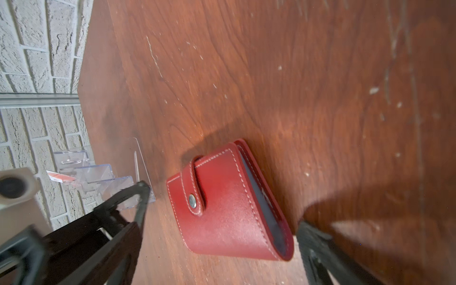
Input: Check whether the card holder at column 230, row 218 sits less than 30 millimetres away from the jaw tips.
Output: Yep
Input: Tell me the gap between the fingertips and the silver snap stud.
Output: 37 millimetres
